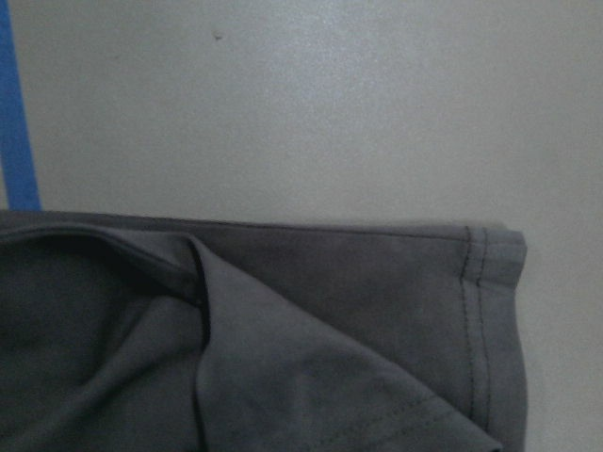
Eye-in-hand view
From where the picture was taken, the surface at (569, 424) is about 16.3 centimeters away.
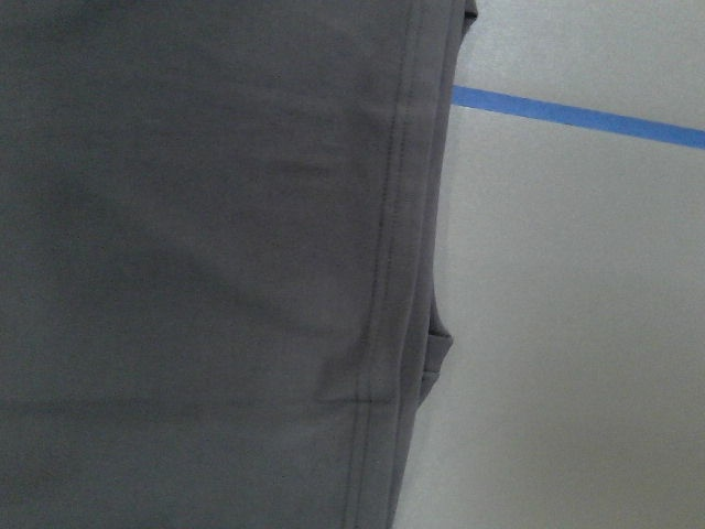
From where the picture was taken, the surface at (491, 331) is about 26.2 centimeters away.
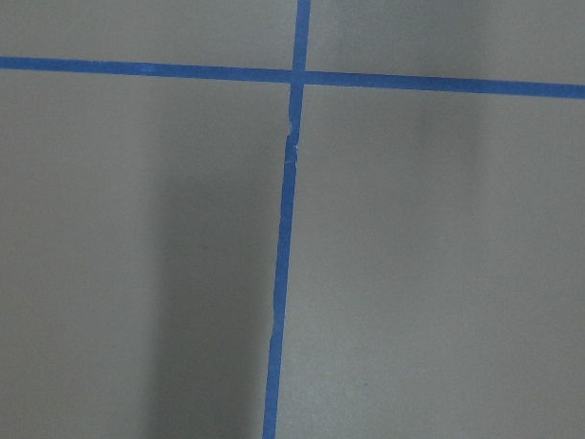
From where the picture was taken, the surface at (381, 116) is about 33.6 centimeters away.
